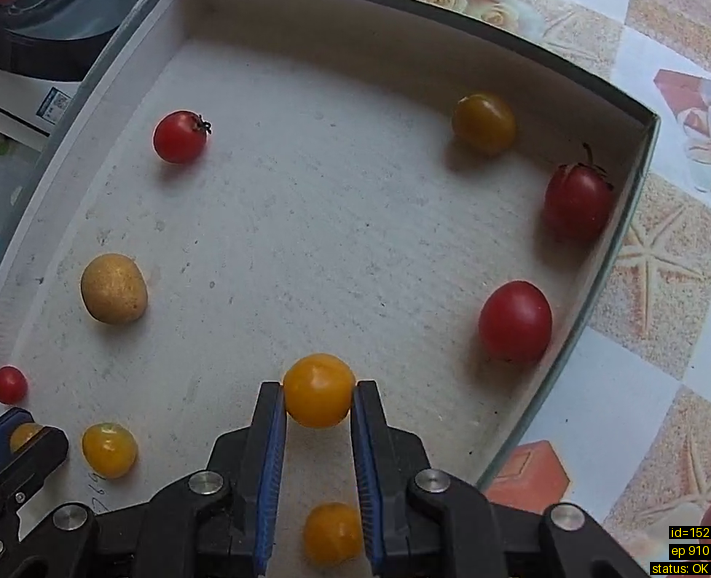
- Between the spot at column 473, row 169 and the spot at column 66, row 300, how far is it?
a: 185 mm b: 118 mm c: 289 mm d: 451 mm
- a: 185 mm
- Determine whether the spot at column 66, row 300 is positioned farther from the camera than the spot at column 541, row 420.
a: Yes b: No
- a: Yes
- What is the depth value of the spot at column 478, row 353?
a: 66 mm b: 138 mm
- b: 138 mm
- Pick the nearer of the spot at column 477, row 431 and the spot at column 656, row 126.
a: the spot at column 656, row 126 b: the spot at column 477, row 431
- a: the spot at column 656, row 126
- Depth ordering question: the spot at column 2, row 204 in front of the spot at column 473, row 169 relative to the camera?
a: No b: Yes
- a: No
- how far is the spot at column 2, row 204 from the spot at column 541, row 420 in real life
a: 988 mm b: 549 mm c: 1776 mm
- a: 988 mm
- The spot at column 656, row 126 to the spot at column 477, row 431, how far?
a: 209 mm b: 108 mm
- b: 108 mm
